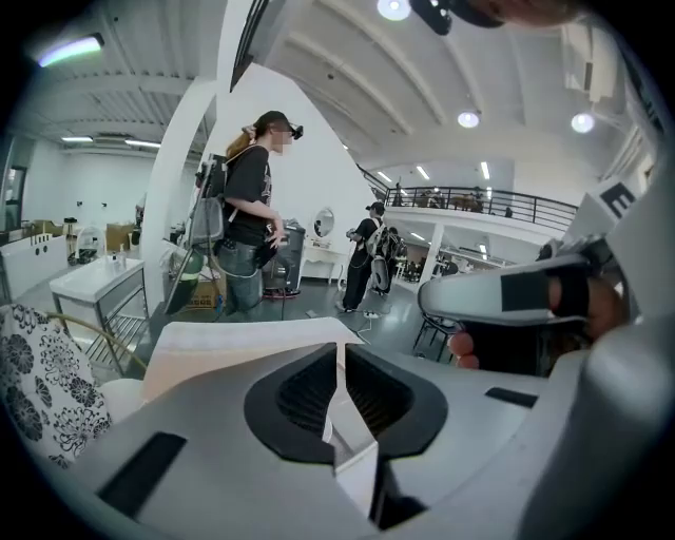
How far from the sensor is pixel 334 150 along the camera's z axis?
2618 mm

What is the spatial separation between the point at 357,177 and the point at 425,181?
6170mm

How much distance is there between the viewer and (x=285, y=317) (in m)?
1.665

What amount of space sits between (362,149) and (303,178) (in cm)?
654.8

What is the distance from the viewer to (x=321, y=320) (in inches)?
23.92

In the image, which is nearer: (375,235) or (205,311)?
(205,311)

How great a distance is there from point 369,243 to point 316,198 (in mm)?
1396

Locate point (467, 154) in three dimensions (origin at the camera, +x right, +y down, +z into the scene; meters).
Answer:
(4.320, -3.869, 3.821)

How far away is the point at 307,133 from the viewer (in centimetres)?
219.0

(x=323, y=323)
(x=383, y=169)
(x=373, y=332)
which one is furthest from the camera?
(x=383, y=169)

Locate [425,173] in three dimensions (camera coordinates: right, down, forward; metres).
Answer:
(4.076, -4.544, 6.409)

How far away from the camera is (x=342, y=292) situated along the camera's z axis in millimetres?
3016

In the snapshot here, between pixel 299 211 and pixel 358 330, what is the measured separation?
2.088 metres

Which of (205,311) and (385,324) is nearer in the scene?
(205,311)

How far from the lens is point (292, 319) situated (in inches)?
66.68

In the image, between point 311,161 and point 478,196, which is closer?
point 311,161

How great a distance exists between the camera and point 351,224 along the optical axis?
11.139 ft

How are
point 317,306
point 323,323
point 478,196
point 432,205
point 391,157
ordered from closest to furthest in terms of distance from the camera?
point 323,323 → point 317,306 → point 478,196 → point 432,205 → point 391,157

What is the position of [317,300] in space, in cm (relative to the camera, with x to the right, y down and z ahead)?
(-33.6, 48.1, 238.4)

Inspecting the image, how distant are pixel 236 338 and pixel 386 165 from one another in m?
7.930

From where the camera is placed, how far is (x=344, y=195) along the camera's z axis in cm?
306.3

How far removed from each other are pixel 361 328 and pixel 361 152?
8411mm

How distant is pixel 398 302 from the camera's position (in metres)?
3.426
